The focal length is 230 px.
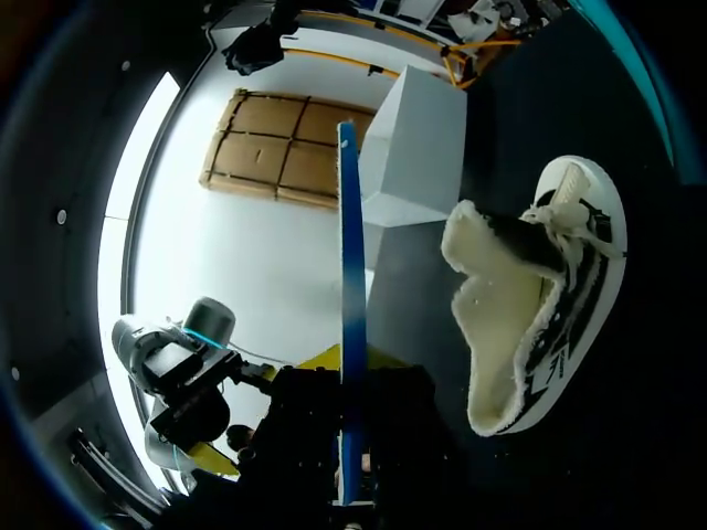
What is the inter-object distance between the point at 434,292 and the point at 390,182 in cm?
20.0

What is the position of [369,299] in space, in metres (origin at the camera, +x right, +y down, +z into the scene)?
(0.052, 0.124, 0.748)

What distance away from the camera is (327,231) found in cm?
156.4

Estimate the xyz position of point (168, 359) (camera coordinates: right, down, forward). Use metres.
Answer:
(-0.201, 0.106, 0.177)

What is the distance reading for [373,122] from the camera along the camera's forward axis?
23.31 inches

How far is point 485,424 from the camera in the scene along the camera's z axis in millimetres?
142

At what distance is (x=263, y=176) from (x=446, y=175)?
132.0cm

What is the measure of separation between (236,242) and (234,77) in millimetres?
1499

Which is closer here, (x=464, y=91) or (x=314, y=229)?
(x=464, y=91)

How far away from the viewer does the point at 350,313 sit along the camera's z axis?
0.082 meters

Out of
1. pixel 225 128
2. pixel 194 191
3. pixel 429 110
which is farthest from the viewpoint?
pixel 194 191

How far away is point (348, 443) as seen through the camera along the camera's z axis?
0.245ft

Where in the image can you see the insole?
(348, 331)

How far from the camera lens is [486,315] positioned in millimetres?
165

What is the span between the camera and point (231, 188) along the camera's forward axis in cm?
137.3

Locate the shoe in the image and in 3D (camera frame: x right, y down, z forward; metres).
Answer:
[548,319], at (0.105, 0.031, 0.089)

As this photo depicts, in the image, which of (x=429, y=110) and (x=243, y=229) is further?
(x=243, y=229)

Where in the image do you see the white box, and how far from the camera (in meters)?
(415, 142), 0.342 meters

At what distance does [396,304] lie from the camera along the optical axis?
541 mm

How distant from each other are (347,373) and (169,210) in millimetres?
1962
